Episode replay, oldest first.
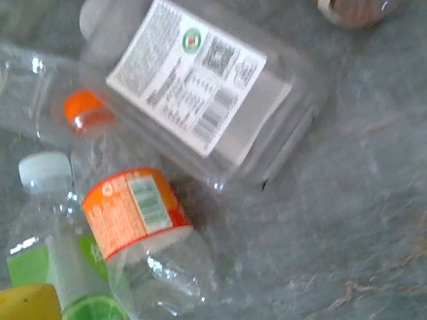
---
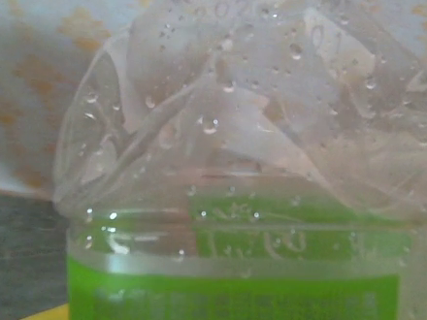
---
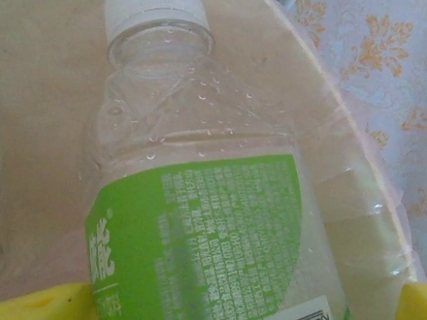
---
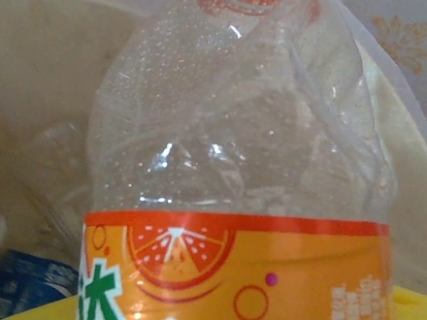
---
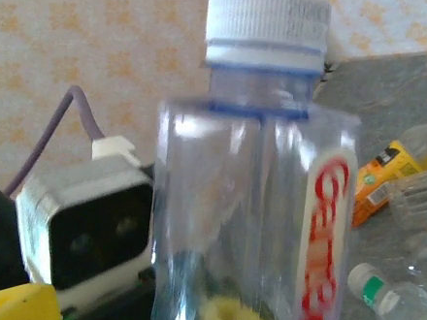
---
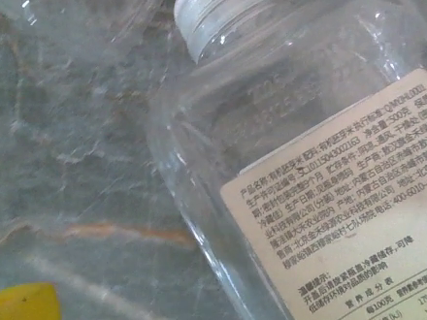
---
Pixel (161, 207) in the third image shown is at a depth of 3.0 in.
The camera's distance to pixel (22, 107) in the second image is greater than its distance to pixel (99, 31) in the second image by 3.8 in.
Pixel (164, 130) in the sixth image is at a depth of 6.1 in.
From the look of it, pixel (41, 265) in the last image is 6.5 in from the camera.
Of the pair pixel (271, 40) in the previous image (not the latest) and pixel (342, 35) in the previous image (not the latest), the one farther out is pixel (342, 35) in the previous image (not the latest).
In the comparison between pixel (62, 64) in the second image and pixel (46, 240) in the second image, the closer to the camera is pixel (62, 64) in the second image.
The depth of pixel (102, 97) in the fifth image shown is 28.8 in.
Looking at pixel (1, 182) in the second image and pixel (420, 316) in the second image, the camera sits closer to pixel (420, 316) in the second image.
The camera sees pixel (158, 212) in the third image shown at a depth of 3.0 in.
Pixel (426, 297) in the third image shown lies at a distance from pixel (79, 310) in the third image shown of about 3.0 in.
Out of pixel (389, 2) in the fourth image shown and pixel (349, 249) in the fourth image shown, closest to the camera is pixel (349, 249) in the fourth image shown.
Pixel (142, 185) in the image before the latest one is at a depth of 5.9 in.
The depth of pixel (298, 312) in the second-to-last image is 3.7 in.
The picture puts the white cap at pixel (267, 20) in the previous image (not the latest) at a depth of 3.5 in.
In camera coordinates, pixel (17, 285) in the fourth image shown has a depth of 11.0 in.
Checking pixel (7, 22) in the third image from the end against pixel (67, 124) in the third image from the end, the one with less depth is pixel (7, 22) in the third image from the end.
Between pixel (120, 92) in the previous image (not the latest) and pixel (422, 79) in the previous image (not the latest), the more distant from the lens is pixel (120, 92) in the previous image (not the latest).
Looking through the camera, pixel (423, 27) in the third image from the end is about 10.9 in away.
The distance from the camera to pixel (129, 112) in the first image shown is 9.0 in.
